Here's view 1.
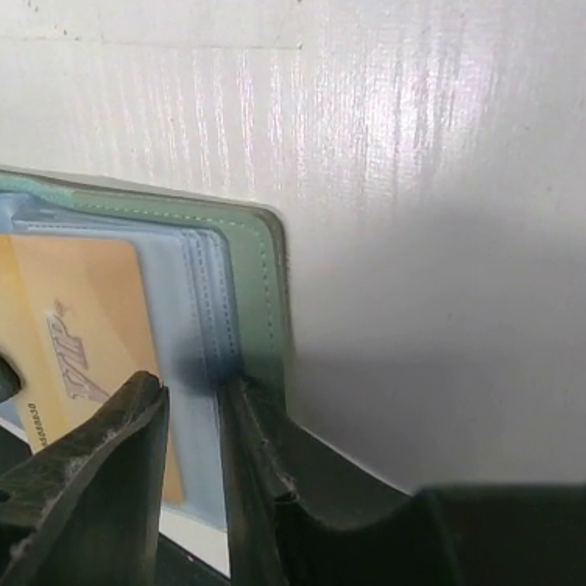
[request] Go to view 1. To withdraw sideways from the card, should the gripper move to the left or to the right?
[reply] right
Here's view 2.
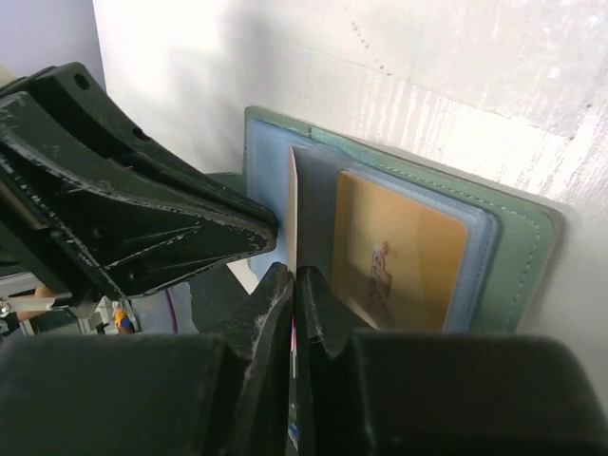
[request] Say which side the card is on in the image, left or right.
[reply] right
